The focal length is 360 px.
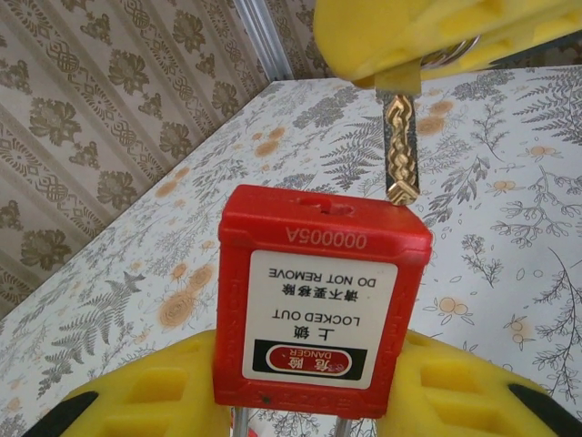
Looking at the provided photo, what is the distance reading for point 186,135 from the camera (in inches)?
26.89

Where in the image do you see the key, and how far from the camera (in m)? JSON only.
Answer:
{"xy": [401, 151], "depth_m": 0.075}

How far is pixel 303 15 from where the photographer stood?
66.5 centimetres

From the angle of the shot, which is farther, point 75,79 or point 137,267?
point 75,79

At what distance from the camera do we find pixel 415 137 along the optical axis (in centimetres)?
7.5

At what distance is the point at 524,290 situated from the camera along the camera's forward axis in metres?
0.256

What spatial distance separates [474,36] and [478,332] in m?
0.236

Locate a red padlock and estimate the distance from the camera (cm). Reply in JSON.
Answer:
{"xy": [319, 299], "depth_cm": 6.5}

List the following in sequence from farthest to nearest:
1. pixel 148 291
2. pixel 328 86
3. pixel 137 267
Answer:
pixel 328 86, pixel 137 267, pixel 148 291

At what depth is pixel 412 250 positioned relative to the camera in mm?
62

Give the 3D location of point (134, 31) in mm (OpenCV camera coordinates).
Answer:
(-262, -307, 575)

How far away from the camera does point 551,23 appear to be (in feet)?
0.228

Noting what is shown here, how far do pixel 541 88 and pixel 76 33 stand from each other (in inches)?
24.93

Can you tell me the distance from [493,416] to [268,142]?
53.7cm

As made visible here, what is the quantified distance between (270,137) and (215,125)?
202 mm

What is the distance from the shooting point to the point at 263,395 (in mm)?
74

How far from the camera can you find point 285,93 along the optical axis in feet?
2.243

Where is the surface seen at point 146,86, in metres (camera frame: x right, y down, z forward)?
(-0.255, -0.229, 0.610)

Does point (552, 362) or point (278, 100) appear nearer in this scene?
point (552, 362)
